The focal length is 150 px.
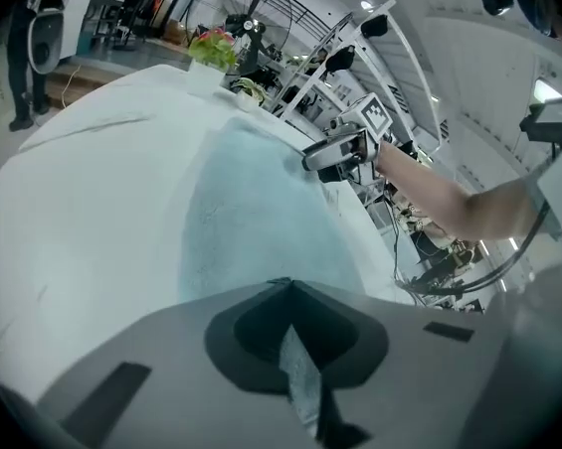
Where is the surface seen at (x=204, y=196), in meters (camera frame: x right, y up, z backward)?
(-0.074, 0.026, -0.136)

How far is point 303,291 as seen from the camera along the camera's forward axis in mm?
93

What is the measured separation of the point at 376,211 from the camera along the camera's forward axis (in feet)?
5.636

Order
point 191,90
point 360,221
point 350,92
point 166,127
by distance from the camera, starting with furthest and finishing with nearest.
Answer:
point 350,92 > point 360,221 > point 191,90 > point 166,127

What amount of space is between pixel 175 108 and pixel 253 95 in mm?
185

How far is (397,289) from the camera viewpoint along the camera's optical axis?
0.288 meters

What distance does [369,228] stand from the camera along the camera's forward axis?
0.373m

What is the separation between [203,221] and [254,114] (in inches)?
14.29

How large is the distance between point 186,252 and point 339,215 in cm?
28.0

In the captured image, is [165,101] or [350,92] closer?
[165,101]

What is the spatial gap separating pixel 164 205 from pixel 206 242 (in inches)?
1.89

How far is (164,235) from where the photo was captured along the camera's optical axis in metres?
0.098

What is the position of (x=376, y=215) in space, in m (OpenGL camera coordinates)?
(1.189, 0.100, -1.668)

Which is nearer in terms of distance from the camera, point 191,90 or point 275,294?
point 275,294

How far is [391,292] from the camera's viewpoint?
26.0 centimetres

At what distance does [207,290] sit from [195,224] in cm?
5.4

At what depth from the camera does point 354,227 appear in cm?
31.3

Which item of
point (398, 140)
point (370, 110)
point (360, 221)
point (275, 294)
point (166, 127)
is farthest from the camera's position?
point (398, 140)

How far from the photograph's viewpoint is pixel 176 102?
0.178 meters

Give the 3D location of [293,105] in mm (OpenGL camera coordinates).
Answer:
(92, 927, -963)

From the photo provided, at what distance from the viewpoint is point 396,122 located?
127.9 centimetres

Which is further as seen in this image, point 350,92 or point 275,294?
point 350,92

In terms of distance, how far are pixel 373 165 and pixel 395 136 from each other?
258.8 cm
